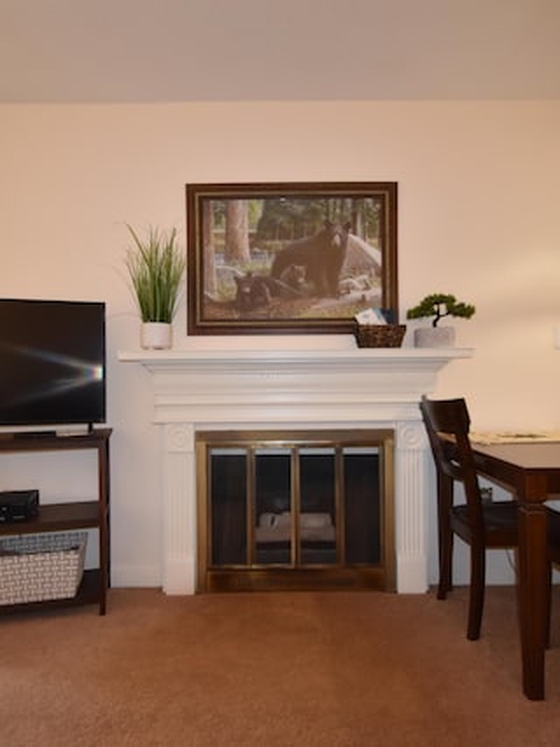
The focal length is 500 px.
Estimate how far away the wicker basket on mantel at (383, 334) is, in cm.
226.4
